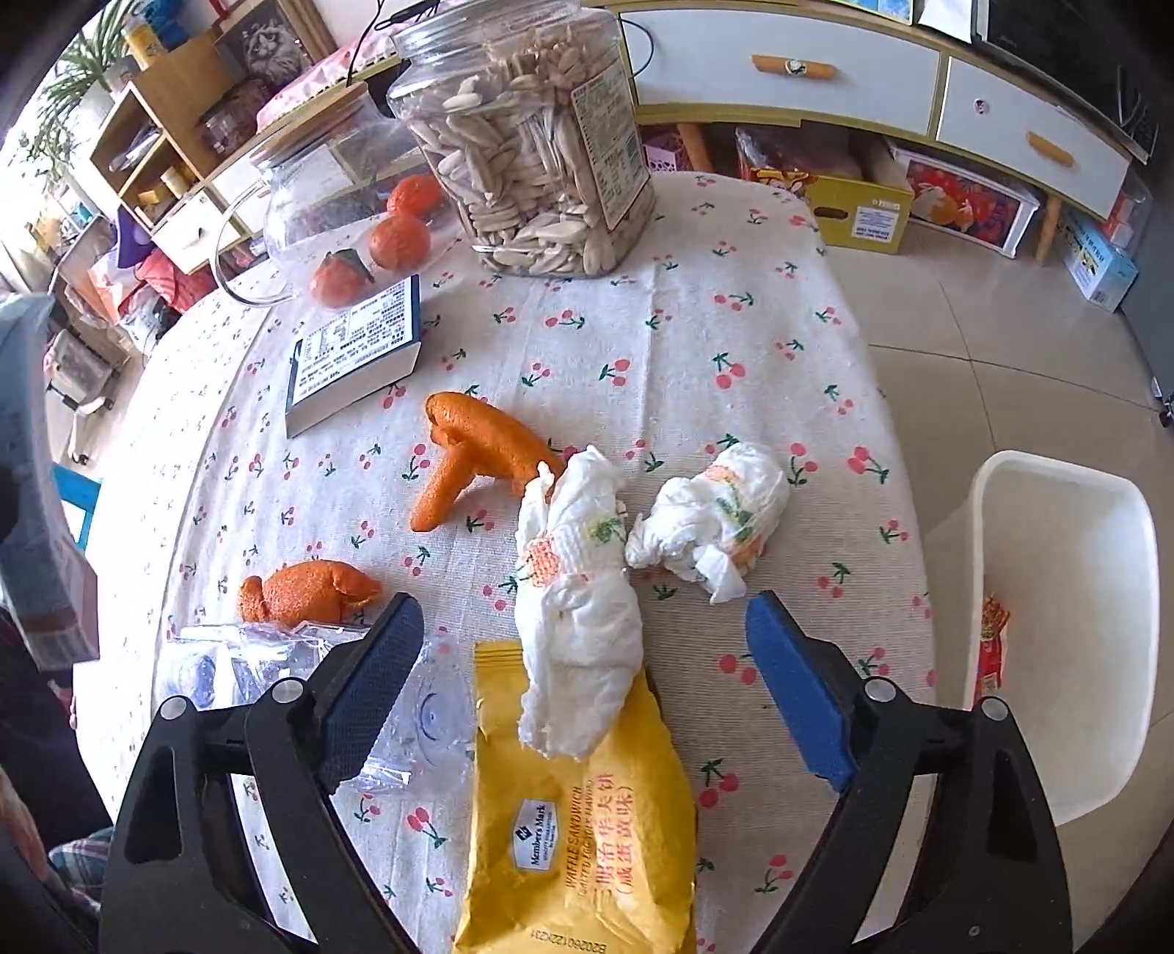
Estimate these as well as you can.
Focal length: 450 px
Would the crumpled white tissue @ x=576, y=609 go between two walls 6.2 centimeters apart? yes
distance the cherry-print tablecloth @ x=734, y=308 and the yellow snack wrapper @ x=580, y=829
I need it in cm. roughly 21.0 centimeters
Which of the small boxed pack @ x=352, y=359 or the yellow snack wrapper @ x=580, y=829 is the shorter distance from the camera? the yellow snack wrapper
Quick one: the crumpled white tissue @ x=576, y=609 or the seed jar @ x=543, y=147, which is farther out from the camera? the seed jar
